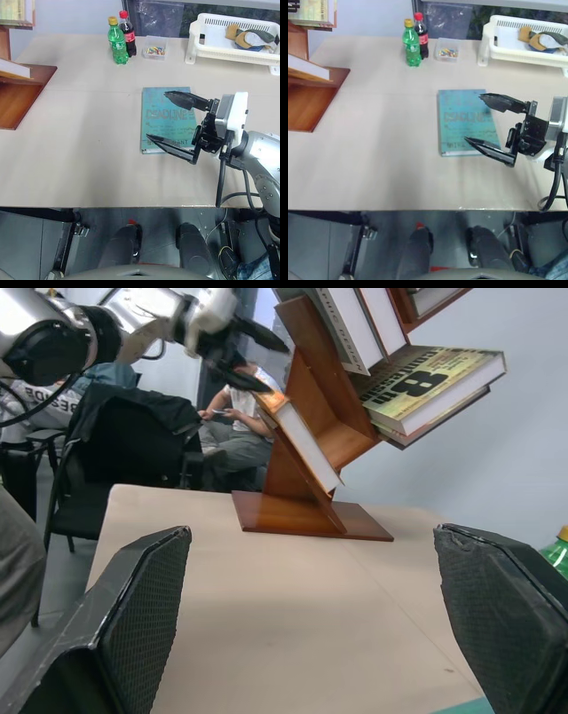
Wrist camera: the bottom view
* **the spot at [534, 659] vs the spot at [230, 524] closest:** The spot at [534, 659]
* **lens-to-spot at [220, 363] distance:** 45.4 cm
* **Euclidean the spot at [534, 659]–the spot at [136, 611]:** 7.3 cm
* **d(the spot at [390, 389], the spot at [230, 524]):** 34.3 cm
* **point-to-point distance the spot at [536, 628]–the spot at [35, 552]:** 87.4 cm
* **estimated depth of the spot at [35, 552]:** 72.7 cm
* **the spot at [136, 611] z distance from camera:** 6.6 cm
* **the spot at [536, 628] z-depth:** 6.0 cm
